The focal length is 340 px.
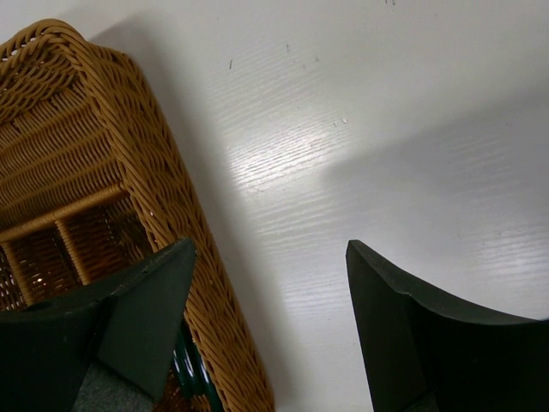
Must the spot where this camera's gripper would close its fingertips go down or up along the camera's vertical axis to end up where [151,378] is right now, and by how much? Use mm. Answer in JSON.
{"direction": "down", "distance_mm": 35}

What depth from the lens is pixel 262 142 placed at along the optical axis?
26.1 cm

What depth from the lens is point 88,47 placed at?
227mm

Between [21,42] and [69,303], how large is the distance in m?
0.26

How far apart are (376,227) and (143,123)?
7.71 inches

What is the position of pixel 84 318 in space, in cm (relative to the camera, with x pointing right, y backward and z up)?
(-4.0, -6.8, -2.3)

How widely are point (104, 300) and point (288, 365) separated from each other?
264 millimetres

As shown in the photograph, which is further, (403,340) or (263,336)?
(263,336)

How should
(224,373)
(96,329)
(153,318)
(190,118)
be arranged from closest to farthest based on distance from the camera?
(96,329), (153,318), (224,373), (190,118)

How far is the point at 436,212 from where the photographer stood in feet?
0.76

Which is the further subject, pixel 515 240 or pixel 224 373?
pixel 224 373

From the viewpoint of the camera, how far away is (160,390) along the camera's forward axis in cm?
11.1

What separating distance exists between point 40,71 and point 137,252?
0.17 m

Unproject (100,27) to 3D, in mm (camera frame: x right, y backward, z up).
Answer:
(-155, -285, 150)

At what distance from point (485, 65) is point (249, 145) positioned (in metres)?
0.17

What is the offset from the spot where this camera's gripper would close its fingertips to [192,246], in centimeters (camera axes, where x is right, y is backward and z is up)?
(-3.4, 0.0, 0.0)

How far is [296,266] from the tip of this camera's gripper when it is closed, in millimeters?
134

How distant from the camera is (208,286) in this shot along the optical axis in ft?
0.92

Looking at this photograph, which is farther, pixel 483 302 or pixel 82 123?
pixel 82 123

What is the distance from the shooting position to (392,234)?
0.804ft

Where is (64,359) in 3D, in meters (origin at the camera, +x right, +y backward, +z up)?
(-0.041, -0.062, -0.029)

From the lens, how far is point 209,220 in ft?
0.97

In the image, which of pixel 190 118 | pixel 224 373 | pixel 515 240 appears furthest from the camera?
pixel 190 118

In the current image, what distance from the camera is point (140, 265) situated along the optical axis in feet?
0.35

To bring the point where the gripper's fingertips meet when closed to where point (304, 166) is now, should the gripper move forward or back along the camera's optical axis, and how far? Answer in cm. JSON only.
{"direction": "forward", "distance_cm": 10.6}

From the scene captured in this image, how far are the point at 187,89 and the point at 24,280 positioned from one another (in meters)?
0.24

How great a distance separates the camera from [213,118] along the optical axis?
27.0cm
